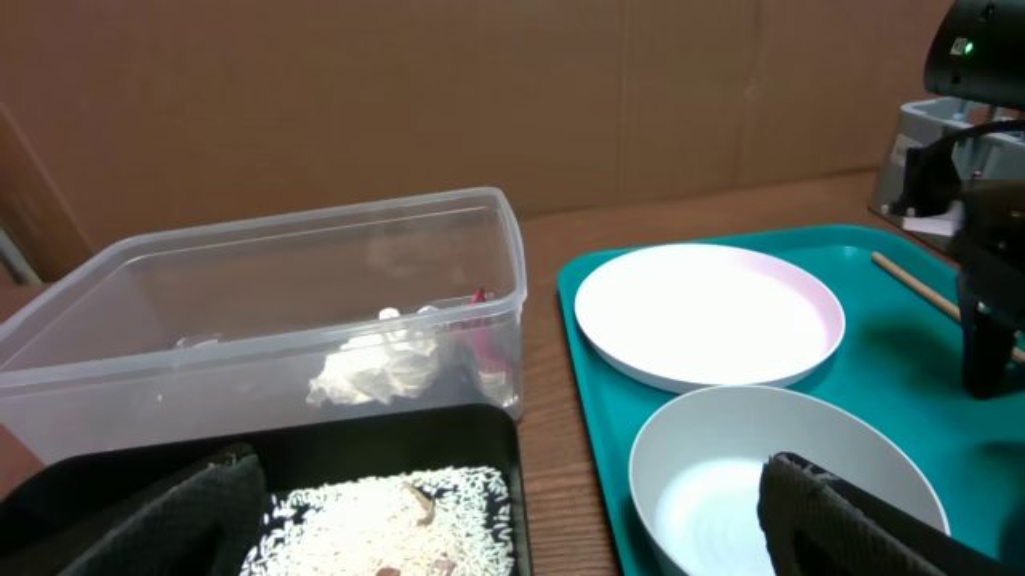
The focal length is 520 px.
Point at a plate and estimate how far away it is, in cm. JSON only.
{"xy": [702, 314], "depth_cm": 39.9}
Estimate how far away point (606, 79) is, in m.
0.545
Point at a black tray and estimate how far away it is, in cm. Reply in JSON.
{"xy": [329, 453], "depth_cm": 28.8}
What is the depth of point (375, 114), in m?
0.547
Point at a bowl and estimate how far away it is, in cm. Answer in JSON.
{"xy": [713, 434], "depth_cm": 27.1}
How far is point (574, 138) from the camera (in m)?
0.575
